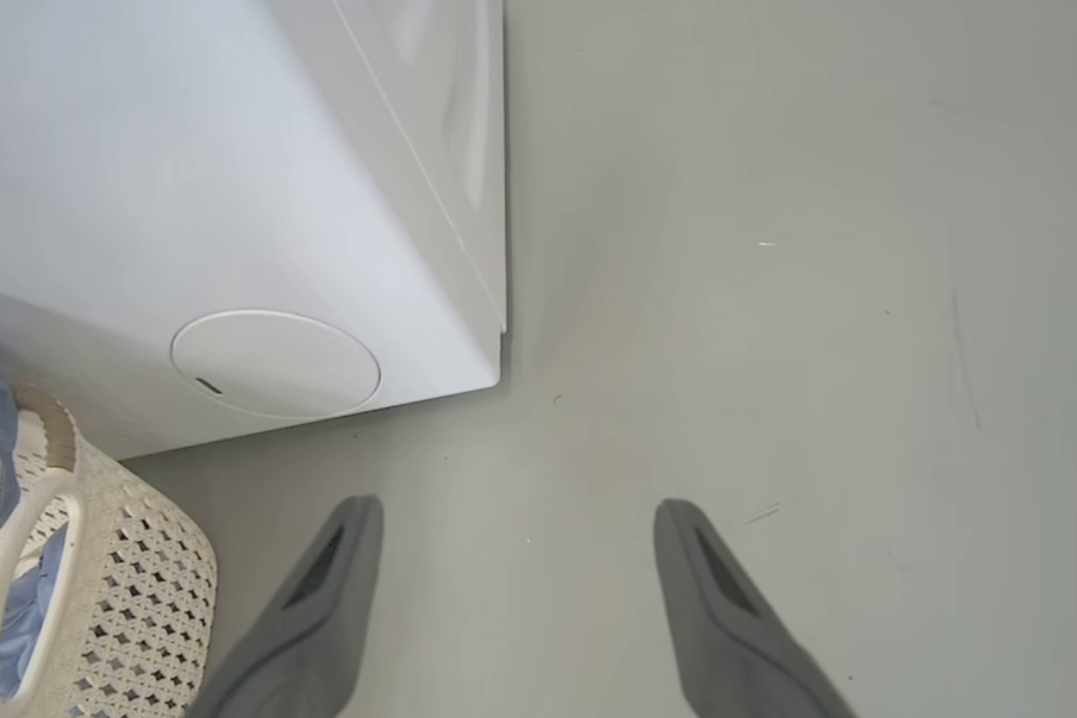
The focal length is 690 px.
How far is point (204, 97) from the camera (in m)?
0.221
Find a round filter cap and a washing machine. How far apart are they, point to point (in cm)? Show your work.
Round filter cap: at (276, 364), depth ≈ 35.8 cm
Washing machine: at (160, 154), depth ≈ 24.0 cm
Difference across the image ≈ 6.8 cm
Depth difference = 35.8 - 24.0 = 11.8 cm
Distance = sqrt(difference across the image^2 + depth difference^2) = sqrt(6.8^2 + 11.8^2) = 13.6 cm
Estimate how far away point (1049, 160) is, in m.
0.352
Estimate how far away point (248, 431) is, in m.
0.426
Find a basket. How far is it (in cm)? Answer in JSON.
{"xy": [146, 630], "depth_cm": 33.4}
